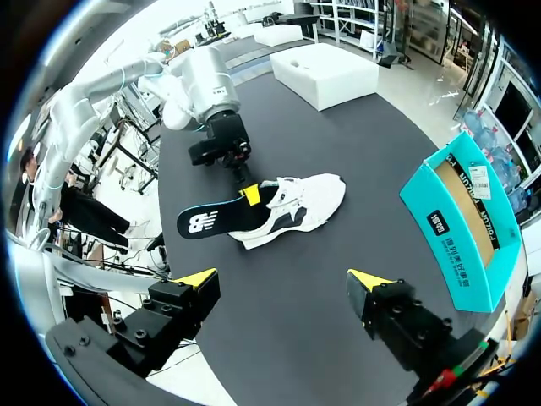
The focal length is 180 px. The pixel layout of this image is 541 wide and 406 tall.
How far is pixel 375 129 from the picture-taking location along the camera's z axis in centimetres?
49.3

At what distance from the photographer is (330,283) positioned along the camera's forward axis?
0.364 m

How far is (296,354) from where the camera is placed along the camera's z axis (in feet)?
1.018

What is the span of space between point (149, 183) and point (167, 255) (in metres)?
1.821

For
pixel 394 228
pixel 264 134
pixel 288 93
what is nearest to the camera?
pixel 394 228

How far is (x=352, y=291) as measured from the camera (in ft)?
0.333

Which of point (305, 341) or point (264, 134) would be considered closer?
point (305, 341)

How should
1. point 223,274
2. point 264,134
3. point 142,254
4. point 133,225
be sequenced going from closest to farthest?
point 223,274, point 264,134, point 142,254, point 133,225

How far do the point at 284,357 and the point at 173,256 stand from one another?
1.391 ft

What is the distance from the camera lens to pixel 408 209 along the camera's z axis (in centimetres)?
38.5

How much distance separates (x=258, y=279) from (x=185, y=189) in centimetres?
39.2

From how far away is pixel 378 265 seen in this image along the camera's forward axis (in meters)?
0.356

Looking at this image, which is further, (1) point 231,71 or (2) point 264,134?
(1) point 231,71

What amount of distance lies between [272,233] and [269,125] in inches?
15.45

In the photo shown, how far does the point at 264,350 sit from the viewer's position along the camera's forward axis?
32.5 centimetres

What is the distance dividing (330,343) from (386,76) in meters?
1.954

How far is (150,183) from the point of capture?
1725mm

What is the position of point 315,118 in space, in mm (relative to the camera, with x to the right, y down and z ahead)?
(112, -307, 551)

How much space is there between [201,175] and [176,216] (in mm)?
164

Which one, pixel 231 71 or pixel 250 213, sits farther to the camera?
pixel 231 71

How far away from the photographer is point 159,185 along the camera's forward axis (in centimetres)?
58.6

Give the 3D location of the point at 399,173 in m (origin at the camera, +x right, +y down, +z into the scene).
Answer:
(0.334, -0.098, 0.425)

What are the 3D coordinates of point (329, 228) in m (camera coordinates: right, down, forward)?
(0.110, 0.049, 0.410)
